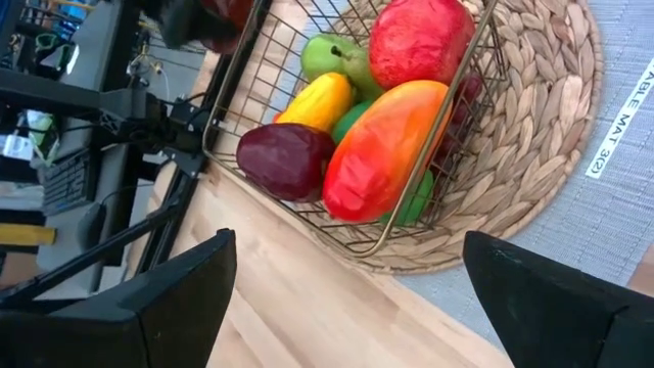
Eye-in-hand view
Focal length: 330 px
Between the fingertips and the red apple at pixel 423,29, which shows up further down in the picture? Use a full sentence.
In the picture, the fingertips appear further down.
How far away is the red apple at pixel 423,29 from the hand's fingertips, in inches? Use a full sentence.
The Euclidean distance from the gripper fingertips to the red apple at pixel 423,29 is 8 inches.
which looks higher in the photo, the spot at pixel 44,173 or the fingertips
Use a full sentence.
The spot at pixel 44,173 is higher in the photo.
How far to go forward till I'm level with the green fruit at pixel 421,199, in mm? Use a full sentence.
Ignoring sideways offset, the green fruit at pixel 421,199 is ahead of the fingertips along the gripper's axis by 152 millimetres.
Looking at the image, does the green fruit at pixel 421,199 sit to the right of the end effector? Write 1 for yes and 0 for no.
1
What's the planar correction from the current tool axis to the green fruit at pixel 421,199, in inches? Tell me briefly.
Move 3 inches right and 2 inches down.
